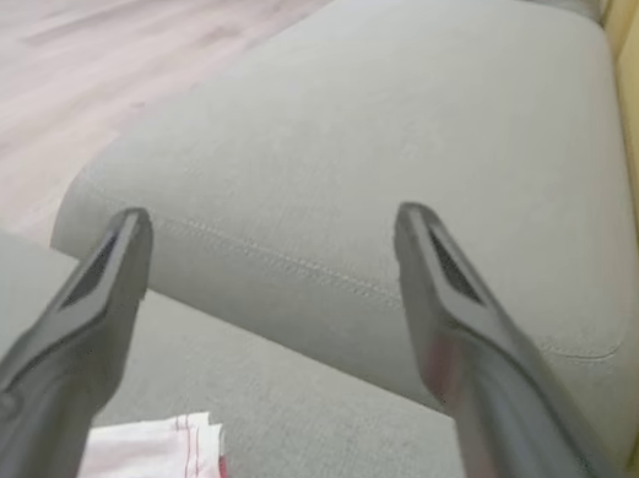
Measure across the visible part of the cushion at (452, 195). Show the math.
Actual span: about 53.3 cm
Opposite edges: (149, 112), (636, 245)
Span in pixels = sqrt((636 - 149)^2 + (245 - 112)^2) = 505 px
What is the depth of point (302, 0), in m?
2.529
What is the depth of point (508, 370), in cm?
7.7
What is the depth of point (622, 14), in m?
1.309
